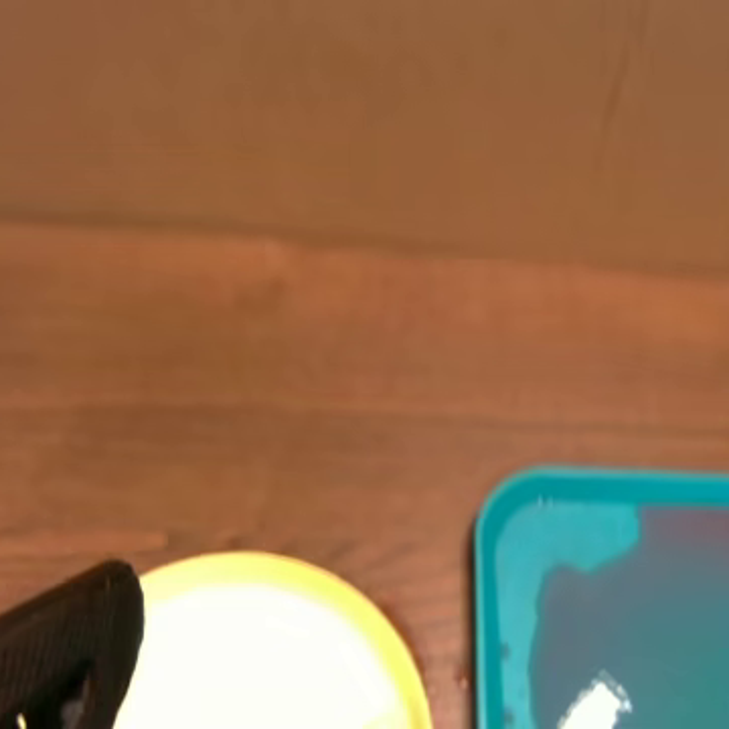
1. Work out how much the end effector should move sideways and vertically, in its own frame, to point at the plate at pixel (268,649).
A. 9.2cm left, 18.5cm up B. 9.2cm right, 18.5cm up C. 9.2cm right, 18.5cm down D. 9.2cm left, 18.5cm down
D
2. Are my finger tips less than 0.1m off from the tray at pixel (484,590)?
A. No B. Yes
A
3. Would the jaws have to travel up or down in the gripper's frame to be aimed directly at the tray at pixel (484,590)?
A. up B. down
B
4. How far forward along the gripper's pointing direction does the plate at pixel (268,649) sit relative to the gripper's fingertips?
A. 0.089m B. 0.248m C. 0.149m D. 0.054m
C
